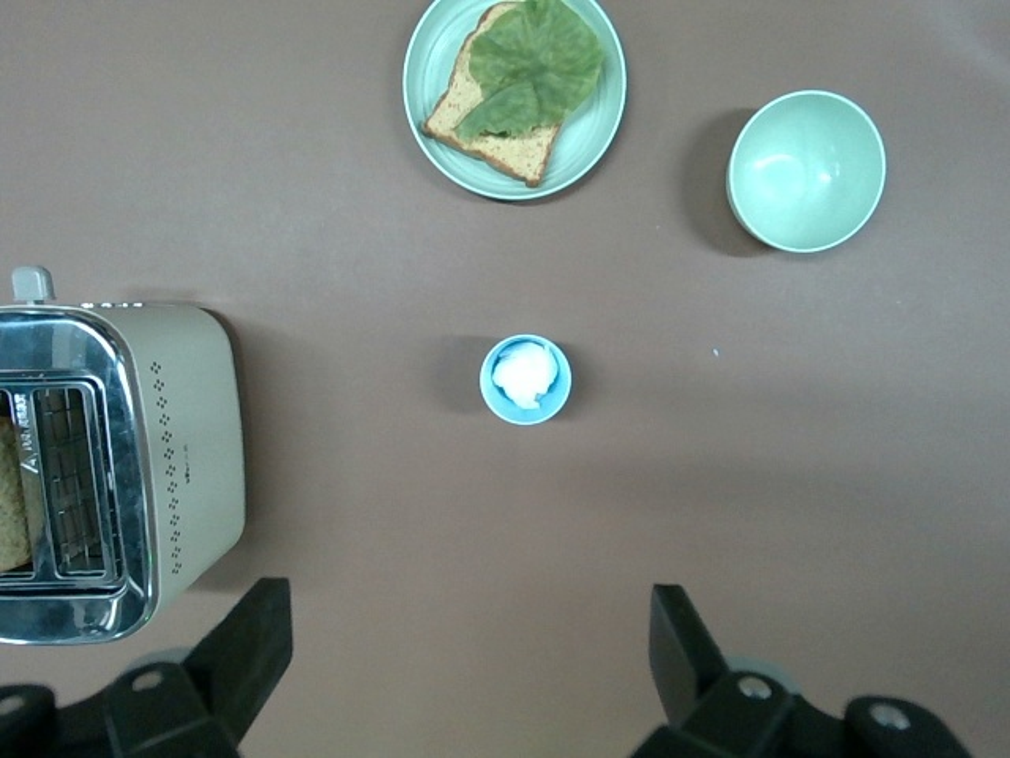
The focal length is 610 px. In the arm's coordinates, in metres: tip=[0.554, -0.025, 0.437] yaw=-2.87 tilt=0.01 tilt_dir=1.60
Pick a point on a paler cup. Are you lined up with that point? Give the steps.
Paler cup: at (524, 381)
Spot straight below the gripper: (500, 411)
Gap right in the image ≈ 0.022 m
Gap up in the image ≈ 0.026 m
Image right, in the arm's axes = (cos(yaw), sin(yaw)) = (cos(-2.87), sin(-2.87)) = (-0.963, -0.268)
Image up, in the arm's axes = (-sin(yaw), cos(yaw)) = (0.268, -0.963)
Move = gap right × image right + gap up × image up = 0.022 × (-0.963, -0.268) + 0.026 × (0.268, -0.963) = (-0.014, -0.031) m
New position = tip + move = (0.554, -0.025) + (-0.014, -0.031) = (0.540, -0.056) m
Distance to move = √((-0.014)² + (-0.031)²) = 0.034 m
Lined up (within 0.02 m)? 0.034 ≥ 0.02, so no
